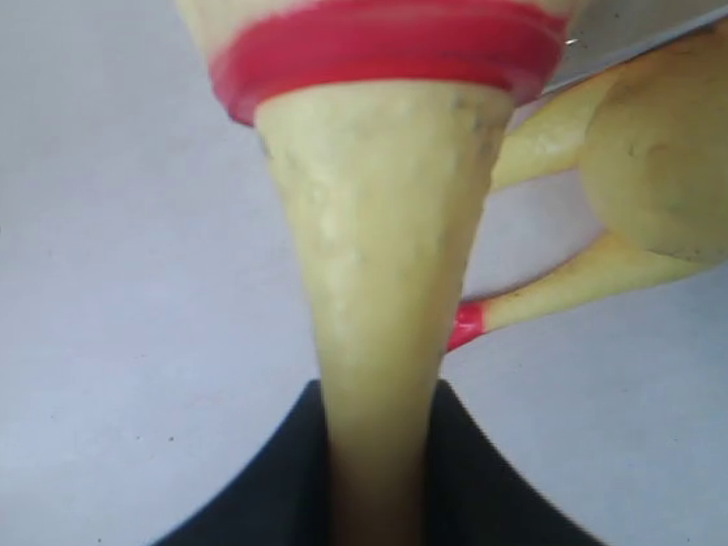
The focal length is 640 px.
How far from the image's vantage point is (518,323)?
290mm

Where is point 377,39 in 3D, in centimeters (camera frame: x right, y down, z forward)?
(0.2, -2.9, 8.0)

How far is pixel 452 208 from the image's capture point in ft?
0.301

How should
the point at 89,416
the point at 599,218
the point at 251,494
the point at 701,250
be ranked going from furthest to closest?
the point at 89,416 → the point at 599,218 → the point at 701,250 → the point at 251,494

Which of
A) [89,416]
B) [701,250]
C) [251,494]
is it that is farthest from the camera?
[89,416]

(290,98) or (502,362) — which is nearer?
(290,98)

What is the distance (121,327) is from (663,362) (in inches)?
9.68

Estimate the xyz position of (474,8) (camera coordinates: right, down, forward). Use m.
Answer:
(0.014, -0.033, 0.079)

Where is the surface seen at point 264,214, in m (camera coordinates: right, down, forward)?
(-0.046, -0.027, 0.293)

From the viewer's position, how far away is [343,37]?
8.0 cm

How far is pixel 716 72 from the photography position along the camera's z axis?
213mm

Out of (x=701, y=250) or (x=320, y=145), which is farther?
(x=701, y=250)

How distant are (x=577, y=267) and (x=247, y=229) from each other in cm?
14.7

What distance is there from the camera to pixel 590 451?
29.3cm

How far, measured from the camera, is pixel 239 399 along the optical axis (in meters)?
0.301

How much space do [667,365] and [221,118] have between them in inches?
8.99

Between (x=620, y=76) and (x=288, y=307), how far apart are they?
0.553ft

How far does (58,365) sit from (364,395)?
0.826 feet

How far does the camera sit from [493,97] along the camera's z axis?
0.088m

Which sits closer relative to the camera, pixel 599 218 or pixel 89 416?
pixel 599 218

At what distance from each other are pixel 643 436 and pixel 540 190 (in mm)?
120

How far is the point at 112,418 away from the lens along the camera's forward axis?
305mm

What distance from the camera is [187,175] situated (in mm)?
293
